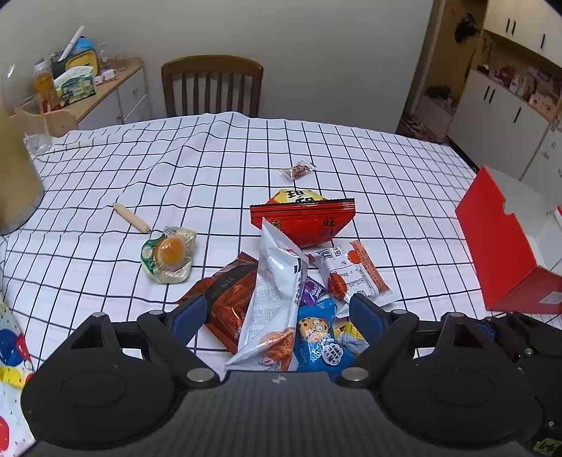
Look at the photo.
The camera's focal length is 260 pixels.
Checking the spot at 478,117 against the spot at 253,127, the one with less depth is the spot at 253,127.
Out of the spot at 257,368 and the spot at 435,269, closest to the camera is the spot at 257,368.
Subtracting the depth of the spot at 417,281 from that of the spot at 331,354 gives -10.1 centimetres.
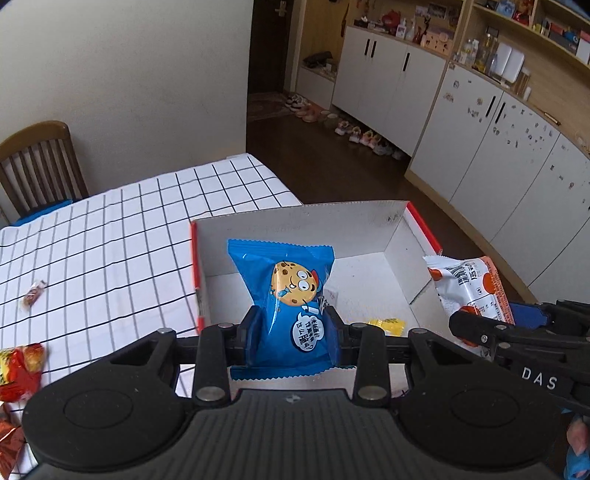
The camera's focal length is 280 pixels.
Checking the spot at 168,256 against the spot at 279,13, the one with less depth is the spot at 168,256.
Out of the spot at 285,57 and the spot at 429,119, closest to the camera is the spot at 429,119.
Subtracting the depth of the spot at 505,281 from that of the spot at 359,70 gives 47.6 centimetres.
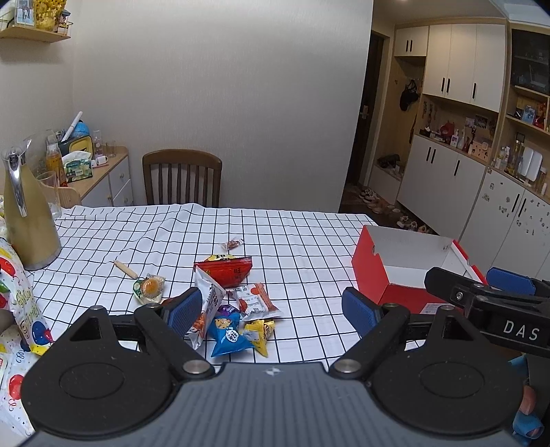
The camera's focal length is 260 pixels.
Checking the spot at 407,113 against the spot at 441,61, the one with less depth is the spot at 441,61.
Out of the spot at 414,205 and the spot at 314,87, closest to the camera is the spot at 314,87.
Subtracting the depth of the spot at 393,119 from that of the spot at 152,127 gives -162.0 centimetres.
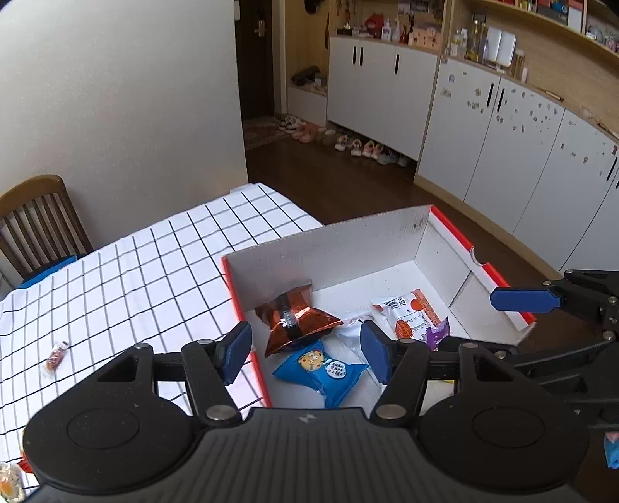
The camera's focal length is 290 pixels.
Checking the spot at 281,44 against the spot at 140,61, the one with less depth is the spot at 140,61.
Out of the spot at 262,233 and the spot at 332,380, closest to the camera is the spot at 332,380.
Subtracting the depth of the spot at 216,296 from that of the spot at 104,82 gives 28.6 centimetres.
